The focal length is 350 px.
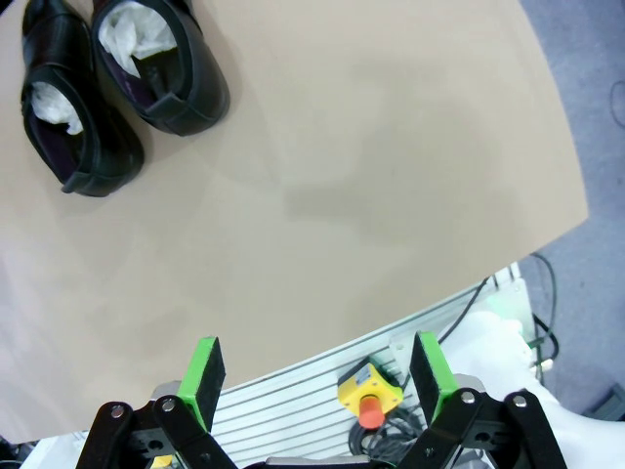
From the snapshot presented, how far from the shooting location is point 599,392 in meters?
1.520

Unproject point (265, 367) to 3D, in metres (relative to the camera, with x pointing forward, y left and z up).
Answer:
(0.399, 0.055, -0.149)

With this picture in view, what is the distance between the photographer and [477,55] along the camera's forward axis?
0.948 ft

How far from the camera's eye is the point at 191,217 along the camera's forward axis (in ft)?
1.131

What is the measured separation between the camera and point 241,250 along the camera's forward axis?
355 mm

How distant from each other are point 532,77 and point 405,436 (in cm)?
61.6

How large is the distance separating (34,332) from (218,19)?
488mm

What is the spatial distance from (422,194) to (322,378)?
37.5 centimetres

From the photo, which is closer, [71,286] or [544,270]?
[71,286]

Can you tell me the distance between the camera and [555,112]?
0.987ft

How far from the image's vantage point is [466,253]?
1.156ft

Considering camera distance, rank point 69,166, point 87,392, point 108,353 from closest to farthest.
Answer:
1. point 69,166
2. point 108,353
3. point 87,392

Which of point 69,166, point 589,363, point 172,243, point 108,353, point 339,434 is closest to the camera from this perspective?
point 69,166

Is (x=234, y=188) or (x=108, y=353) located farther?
(x=108, y=353)

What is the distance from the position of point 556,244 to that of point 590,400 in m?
1.216

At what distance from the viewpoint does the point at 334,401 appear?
586 mm

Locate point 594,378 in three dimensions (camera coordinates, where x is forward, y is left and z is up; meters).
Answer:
(1.478, -1.648, -0.798)

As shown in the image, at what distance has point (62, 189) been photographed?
235 mm

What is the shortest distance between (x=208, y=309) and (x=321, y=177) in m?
0.189

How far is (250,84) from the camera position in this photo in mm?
305

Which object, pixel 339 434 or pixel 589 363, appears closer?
pixel 339 434

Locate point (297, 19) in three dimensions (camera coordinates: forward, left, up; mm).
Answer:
(285, 13, 207)

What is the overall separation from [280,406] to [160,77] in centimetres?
55.3
